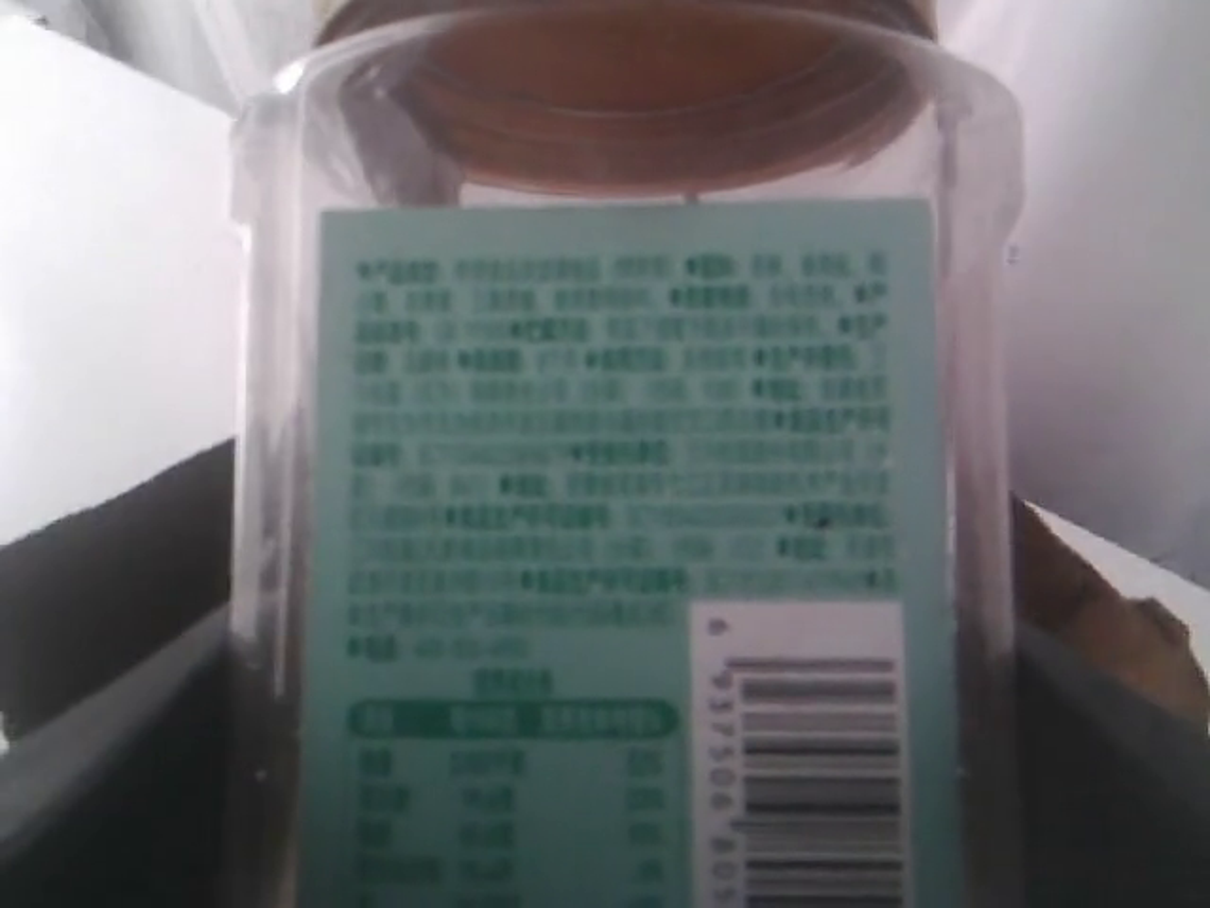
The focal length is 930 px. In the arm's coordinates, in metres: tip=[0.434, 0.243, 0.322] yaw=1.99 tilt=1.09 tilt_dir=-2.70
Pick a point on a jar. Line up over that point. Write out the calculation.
Jar: at (624, 379)
Spot straight below the gripper: (598, 661)
Gap right in the picture ≈ 0.003 m
Gap up in the picture ≈ -0.008 m (as if seen from straight overhead; perspective puts the point's pixel above the landing spot)
Picture right, in the arm's axes = (cos(yaw), sin(yaw)) = (cos(1.99), sin(1.99)) = (-0.407, 0.913)
Picture up, in the arm's axes = (-sin(yaw), cos(yaw)) = (-0.913, -0.407)
Move = gap right × picture right + gap up × picture up = 0.003 × (-0.407, 0.913) + (-0.008) × (-0.913, -0.407) = (0.006, 0.006) m
Goal = tip + move = (0.434, 0.243) + (0.006, 0.006) = (0.440, 0.249) m
Length of the move = √(0.006² + 0.006²) = 0.008 m
Lined up already (within 0.02 m)? 0.008 < 0.02, so yes
